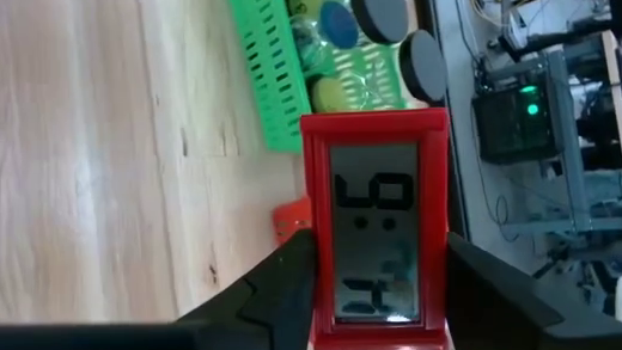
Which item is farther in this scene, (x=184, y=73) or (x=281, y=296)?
(x=184, y=73)

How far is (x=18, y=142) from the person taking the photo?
0.18 meters

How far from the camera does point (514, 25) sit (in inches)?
128.02

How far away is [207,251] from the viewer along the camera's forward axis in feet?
0.76

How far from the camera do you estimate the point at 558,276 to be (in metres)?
3.45

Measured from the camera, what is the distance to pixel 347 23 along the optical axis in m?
0.23

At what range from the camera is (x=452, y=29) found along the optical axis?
8.656 ft

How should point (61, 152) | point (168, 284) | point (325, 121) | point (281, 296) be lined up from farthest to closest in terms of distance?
1. point (168, 284)
2. point (61, 152)
3. point (325, 121)
4. point (281, 296)

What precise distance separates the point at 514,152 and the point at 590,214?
698mm

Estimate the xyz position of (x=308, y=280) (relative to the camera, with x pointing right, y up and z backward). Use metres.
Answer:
(-0.001, -0.023, -0.085)

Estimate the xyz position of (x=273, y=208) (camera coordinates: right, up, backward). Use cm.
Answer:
(-2.5, -2.3, -27.1)

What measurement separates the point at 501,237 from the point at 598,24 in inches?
63.16

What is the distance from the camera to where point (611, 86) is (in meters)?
2.36

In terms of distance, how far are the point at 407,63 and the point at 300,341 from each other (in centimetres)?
18.9

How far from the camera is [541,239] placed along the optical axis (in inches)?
132.67

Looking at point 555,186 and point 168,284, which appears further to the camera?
point 555,186

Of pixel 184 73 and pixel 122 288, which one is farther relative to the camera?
pixel 184 73

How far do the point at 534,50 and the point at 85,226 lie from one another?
3.53 m

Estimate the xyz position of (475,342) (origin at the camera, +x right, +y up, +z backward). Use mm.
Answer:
(34, -34, -77)

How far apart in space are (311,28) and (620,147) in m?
3.03

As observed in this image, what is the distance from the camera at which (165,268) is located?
0.21 m

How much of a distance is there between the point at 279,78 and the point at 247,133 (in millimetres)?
45

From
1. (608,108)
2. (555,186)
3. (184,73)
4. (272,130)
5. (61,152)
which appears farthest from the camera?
(555,186)
